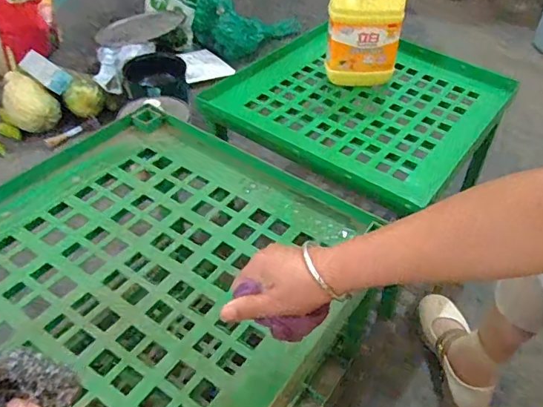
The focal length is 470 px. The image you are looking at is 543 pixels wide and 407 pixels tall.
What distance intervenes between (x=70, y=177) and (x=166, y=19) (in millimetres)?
982

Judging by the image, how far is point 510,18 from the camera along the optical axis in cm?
190.5

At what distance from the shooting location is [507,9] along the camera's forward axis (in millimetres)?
1911

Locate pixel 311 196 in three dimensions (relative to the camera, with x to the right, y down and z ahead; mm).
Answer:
(62, -10, 698)

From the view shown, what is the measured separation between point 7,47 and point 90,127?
402 mm

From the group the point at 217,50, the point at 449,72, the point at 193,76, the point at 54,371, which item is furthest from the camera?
the point at 217,50

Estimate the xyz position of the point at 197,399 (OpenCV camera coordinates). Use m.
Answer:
(-0.075, 0.206, 0.516)

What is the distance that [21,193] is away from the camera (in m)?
0.732

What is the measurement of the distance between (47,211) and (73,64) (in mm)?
1029

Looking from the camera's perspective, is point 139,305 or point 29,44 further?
point 29,44

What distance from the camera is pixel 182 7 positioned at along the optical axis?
1.566 metres

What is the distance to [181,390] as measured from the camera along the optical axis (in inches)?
20.47

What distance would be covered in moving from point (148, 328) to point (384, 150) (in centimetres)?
49.6

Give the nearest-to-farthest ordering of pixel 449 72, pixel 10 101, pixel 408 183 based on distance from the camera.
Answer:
pixel 408 183
pixel 449 72
pixel 10 101

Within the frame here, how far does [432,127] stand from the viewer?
34.48 inches

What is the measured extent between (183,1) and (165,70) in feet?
0.988

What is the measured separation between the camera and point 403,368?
83.2cm

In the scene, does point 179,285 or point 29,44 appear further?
point 29,44

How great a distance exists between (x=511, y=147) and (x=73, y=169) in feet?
3.685

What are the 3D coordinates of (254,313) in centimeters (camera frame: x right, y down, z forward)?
(-1.3, 9.9, 43.2)

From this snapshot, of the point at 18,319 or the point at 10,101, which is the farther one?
the point at 10,101

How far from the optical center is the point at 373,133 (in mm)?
872

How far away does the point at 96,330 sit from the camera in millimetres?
575
